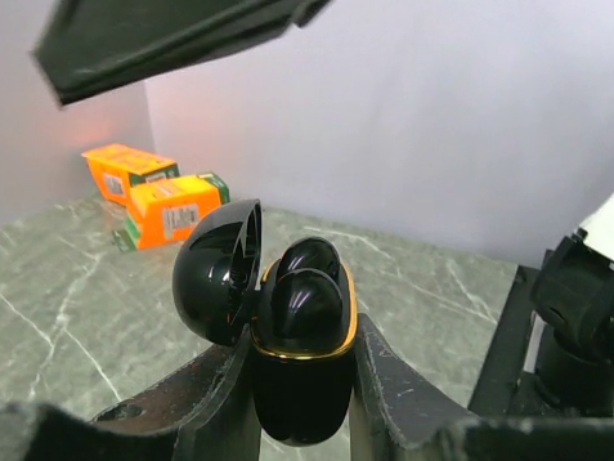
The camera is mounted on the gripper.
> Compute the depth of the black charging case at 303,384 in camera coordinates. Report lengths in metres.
The estimated depth of the black charging case at 303,384 from the camera is 0.104 metres.
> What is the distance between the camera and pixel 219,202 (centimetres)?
Measured from the camera, pixel 219,202 is 73.4 centimetres away.
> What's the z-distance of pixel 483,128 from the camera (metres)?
Relative to the camera, pixel 483,128 sits at a depth of 0.664 metres.
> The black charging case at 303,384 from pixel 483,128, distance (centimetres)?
From the black charging case at 303,384 to pixel 483,128 it is 62.9 centimetres.
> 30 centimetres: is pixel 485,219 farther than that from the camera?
yes
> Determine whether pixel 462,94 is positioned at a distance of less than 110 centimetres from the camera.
yes
